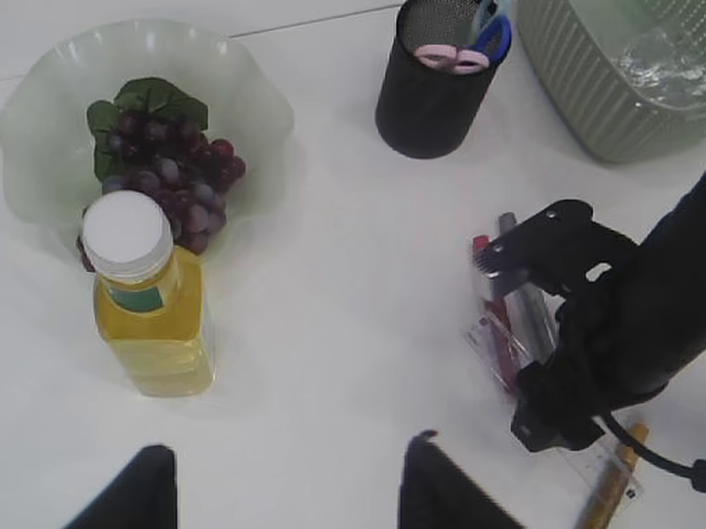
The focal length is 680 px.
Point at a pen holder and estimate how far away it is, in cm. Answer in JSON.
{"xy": [429, 99], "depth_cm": 50.3}
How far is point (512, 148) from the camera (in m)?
0.57
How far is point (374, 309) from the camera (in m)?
0.52
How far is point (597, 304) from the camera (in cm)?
34.8
